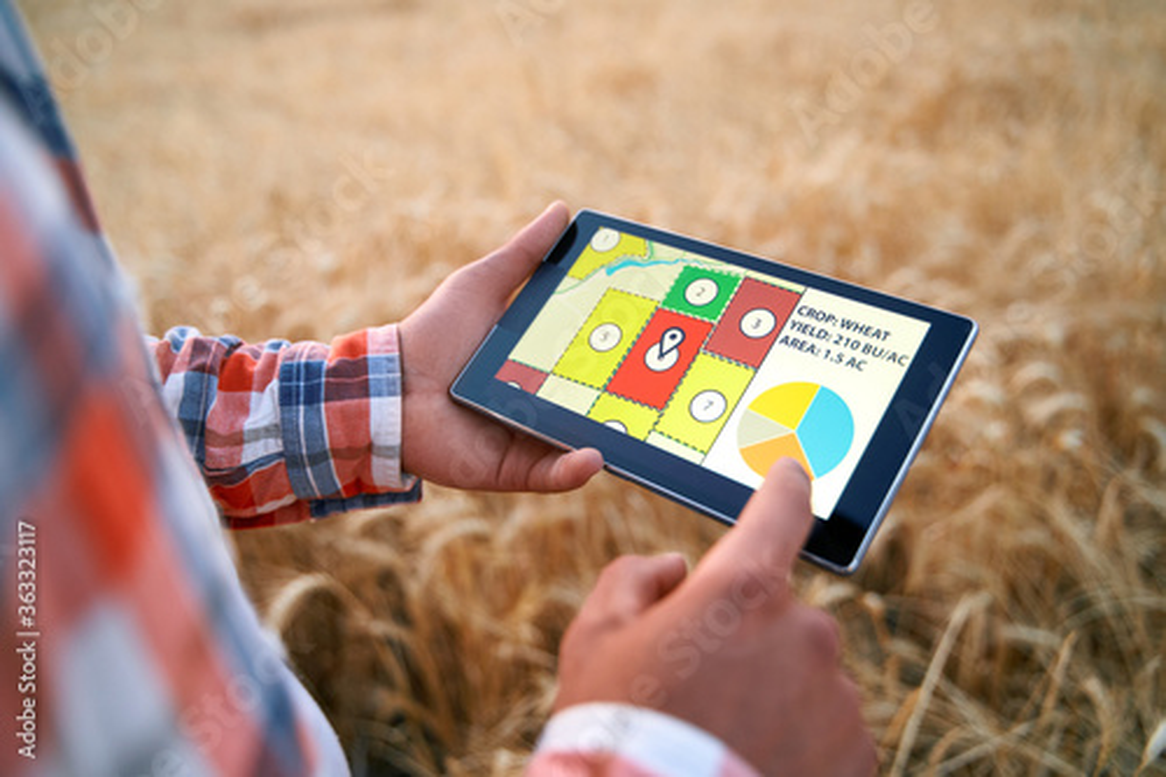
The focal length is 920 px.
please estimate depth for the surface at (110, 388)
Use centimeters. Number only.
19.5
Need depth of the surface at (488, 458) from the camera. Use centimeters. Number only.
42.6
60 cm: is the tablet at (719, 374) farther than that from the camera? (Y/N)
N
Need to know the nearer one: the surface at (1045, 563) or the surface at (544, 313).
surface at (544, 313)
What's the straight distance from the surface at (488, 458) over to the tablet at (719, 374), in centimeters? Number only.
11.4
